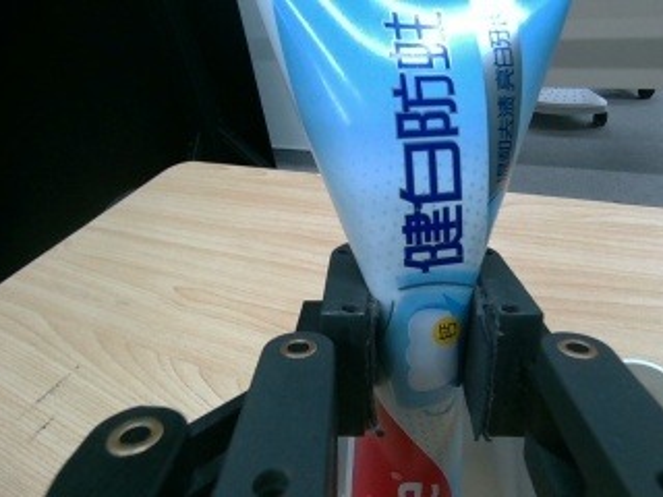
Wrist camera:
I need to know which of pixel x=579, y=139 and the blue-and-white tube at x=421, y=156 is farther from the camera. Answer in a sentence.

Checking pixel x=579, y=139 against the blue-and-white tube at x=421, y=156, the farther from the camera turns out to be pixel x=579, y=139.

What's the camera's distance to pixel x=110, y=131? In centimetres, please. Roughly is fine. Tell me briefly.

The camera is separated from pixel x=110, y=131 by 142cm.

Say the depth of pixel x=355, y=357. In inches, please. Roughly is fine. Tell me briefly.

The depth of pixel x=355, y=357 is 3in.

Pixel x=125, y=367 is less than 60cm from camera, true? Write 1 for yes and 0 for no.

1

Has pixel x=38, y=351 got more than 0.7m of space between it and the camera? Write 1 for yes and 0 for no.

0

